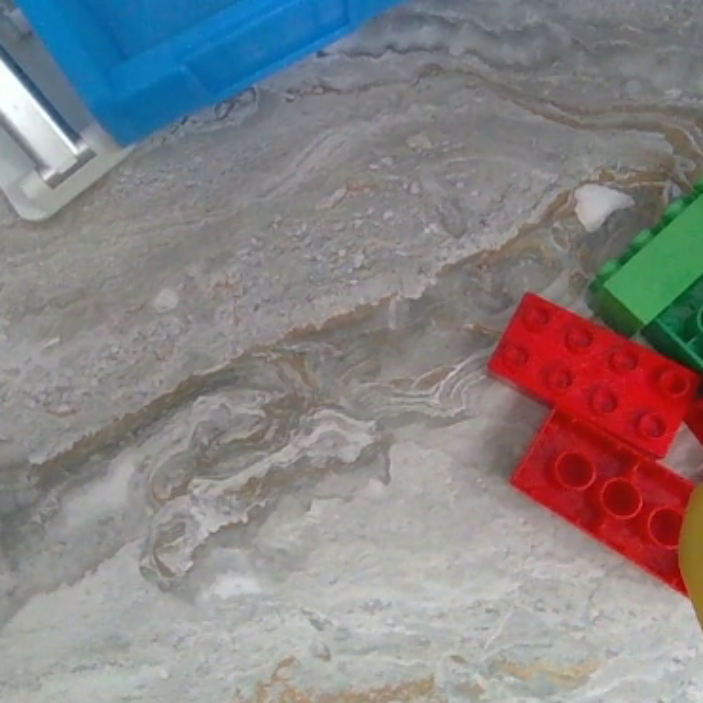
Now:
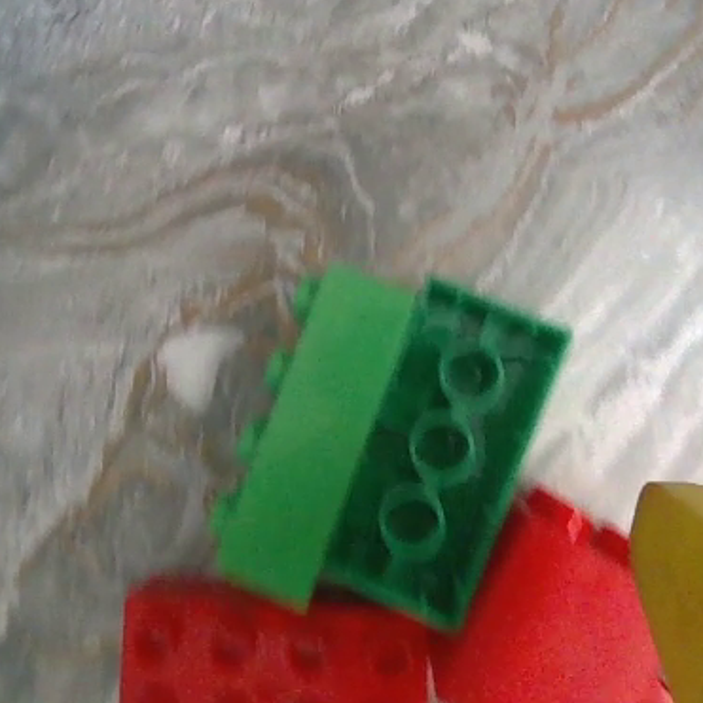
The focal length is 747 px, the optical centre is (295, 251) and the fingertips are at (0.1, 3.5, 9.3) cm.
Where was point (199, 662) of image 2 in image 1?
[555, 341]
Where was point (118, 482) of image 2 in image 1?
[521, 248]
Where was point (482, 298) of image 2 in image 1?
out of view
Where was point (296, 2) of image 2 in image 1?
out of view
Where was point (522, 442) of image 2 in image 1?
out of view
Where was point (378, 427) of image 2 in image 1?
out of view
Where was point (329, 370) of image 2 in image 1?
out of view
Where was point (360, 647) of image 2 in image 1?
[656, 372]
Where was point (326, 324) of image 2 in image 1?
out of view
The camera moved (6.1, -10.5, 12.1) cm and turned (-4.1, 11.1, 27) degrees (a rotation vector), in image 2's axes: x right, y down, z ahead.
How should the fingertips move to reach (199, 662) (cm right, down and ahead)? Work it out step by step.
In image 1: (555, 341)
Lens distortion: small
Corrected for the turn = (555, 341) rotated by (4.1, -11.1, -27) degrees = (406, 197)
Disparity in y = 197 - 662 = -465 px
Pixels from centre = 197 - 251 = -54 px
Depth = (focal length * move down - pixels from centre * move ahead) / disparity = (747 * (-10.5) - (-54) * 12.1) / (-465) = (-7843.5 - (-653.4)) / (-465) = -7190.1 / (-465) = 15.5 cm
Right of the camera = (x - centre x) * depth / focal length = (199 - 295) * 15.5 / 747 = -2.0 cm
Down from the camera = (y - centre y) * depth / focal length = (662 - 251) * 15.5 / 747 = 8.5 cm
Offset = (right, down, depth) - fingertips = (-2.0, 8.5, 15.5) - (0.1, 3.5, 9.3) = (-2.1, 5.0, 6.2) cm
Between the fingers? no
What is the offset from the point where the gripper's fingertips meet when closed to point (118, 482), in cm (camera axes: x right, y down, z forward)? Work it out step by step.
In image 1: (521, 248)
Lens distortion: small
Corrected for the turn = (521, 248) rotated by (4.1, -11.1, -27) degrees = (339, 131)
Disparity in y = 131 - 482 = -351 px
Pixels from centre = 131 - 251 = -120 px
Depth = (focal length * move down - pixels from centre * move ahead) / disparity = (747 * (-10.5) - (-120) * 12.1) / (-351) = (-7843.5 - (-1452)) / (-351) = -6391.5 / (-351) = 18.2 cm
Right of the camera = (x - centre x) * depth / focal length = (118 - 295) * 18.2 / 747 = -4.3 cm
Down from the camera = (y - centre y) * depth / focal length = (482 - 251) * 18.2 / 747 = 5.6 cm
Offset = (right, down, depth) - fingertips = (-4.3, 5.6, 18.2) - (0.1, 3.5, 9.3) = (-4.4, 2.1, 8.9) cm
Between the fingers? no
